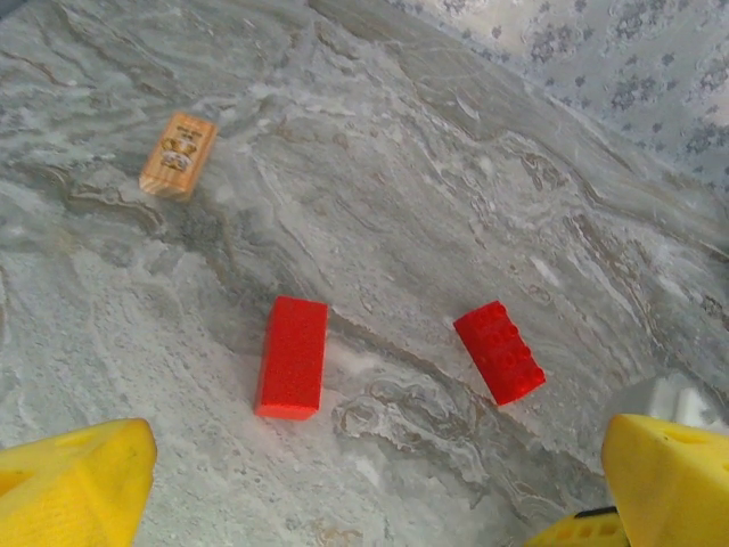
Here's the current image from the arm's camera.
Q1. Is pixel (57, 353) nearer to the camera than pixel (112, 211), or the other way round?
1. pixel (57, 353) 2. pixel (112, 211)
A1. 1

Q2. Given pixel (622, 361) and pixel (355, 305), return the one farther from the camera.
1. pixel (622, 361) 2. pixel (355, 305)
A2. 1

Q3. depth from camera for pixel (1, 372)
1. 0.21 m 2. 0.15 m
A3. 1

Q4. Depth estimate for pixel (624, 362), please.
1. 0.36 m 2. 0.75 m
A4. 1

